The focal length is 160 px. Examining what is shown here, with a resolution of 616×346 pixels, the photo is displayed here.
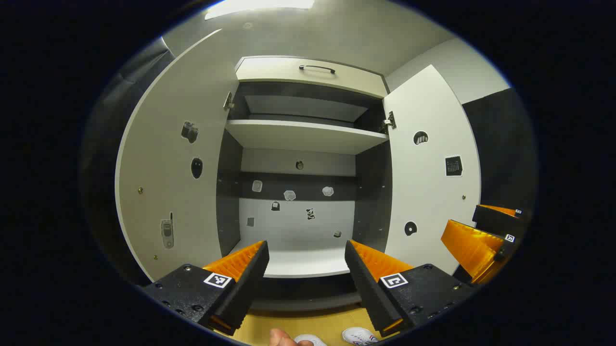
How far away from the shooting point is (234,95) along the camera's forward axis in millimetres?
362

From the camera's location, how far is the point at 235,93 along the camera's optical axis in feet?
1.197

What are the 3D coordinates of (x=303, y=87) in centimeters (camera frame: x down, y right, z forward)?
(-32.1, -1.3, 42.8)

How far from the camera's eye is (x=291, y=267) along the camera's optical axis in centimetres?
34.1

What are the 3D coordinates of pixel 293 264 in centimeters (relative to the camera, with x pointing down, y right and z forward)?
(28.9, -4.0, 36.7)

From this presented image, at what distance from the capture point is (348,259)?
125 mm

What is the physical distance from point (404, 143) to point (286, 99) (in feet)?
1.443

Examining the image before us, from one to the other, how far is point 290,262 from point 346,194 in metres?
0.354

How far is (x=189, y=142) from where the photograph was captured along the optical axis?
200 millimetres

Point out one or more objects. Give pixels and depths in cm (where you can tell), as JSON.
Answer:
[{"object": "cabinet", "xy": [303, 158], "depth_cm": 58.9}, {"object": "bottom shelf", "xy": [303, 262], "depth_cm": 38.3}, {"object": "wooden floor", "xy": [308, 322]}]

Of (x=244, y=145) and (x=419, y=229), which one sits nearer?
(x=419, y=229)

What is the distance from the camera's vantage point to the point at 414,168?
285 millimetres

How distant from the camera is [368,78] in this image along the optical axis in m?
0.426

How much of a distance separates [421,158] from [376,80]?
1.296ft

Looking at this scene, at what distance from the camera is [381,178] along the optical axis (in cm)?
42.0

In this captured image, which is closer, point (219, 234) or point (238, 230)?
point (219, 234)

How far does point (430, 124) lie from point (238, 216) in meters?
0.670

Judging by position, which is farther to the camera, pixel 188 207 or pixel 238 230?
pixel 238 230
